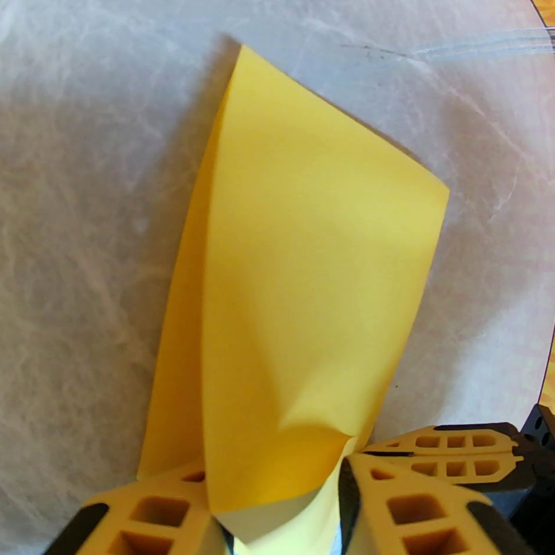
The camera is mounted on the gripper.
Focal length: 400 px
Is the Euclidean distance from the gripper fingertips to the black strip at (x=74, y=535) greater than 0.083 meters? True or false? False
Direction check: does moving the black strip to the paper at (x=314, y=224) mean going left or right in the image? Right
What depth direction, closer to the camera or farther from it, takes the black strip to the paper at (x=314, y=224)? Farther
In the image, to move the paper at (x=314, y=224) to the black strip, is the direction down or up? Down
